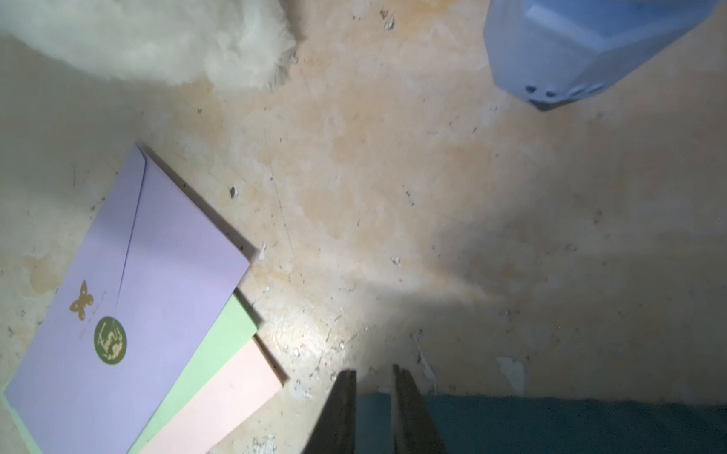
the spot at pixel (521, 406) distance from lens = 0.137 m.
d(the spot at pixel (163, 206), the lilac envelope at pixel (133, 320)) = 0.077 m.
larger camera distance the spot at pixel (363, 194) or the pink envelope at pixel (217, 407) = The pink envelope at pixel (217, 407).
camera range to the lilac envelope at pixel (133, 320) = 0.195 m.
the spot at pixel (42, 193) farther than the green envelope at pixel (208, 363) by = 0.031 m.
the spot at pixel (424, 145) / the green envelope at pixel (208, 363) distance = 0.178 m.
